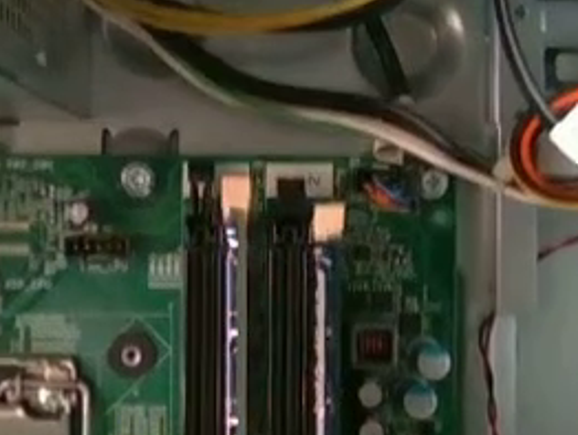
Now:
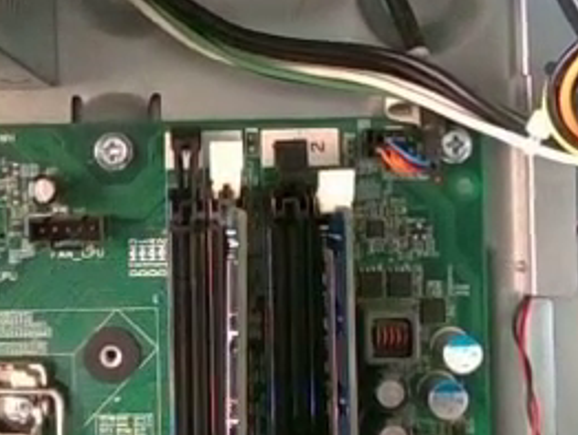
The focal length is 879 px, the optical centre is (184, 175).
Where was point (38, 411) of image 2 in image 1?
[67, 402]
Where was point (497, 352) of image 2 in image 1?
[464, 361]
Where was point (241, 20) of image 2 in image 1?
[252, 69]
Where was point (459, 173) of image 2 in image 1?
[436, 207]
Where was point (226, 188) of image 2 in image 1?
[234, 216]
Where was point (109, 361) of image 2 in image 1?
[129, 359]
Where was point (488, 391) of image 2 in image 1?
[455, 395]
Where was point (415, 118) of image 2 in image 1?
[399, 159]
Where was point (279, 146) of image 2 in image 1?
[281, 182]
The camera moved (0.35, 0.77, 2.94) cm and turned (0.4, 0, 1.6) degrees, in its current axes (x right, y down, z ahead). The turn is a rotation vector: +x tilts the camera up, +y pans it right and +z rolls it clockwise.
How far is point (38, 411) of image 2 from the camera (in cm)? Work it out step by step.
Match in image 1: (67, 402)
Lens distortion: small
Corrected for the turn = (67, 402) rotated by (-0.4, 0, -1.6) degrees = (73, 412)
Disparity in x = 73 - 38 = 35 px
Pixels from centre = 73 - 184 = -111 px
Depth = (focal length · move right - pixels from centre · move ahead) / disparity = (879 · 0.35 - (-111) · 2.94) / 35 = (307.65 - (-326.34)) / 35 = 633.99 / 35 = 18.1 cm
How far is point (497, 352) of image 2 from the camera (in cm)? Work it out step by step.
Match in image 1: (464, 361)
Lens distortion: small
Corrected for the turn = (464, 361) rotated by (-0.4, 0, -1.6) degrees = (470, 360)
Disparity in x = 470 - 497 = -27 px
Pixels from centre = 470 - 184 = 286 px
Depth = (focal length · move right - pixels from centre · move ahead) / disparity = (879 · 0.35 - 286 · 2.94) / (-27) = (307.65 - 840.84) / (-27) = -533.19 / (-27) = 19.7 cm
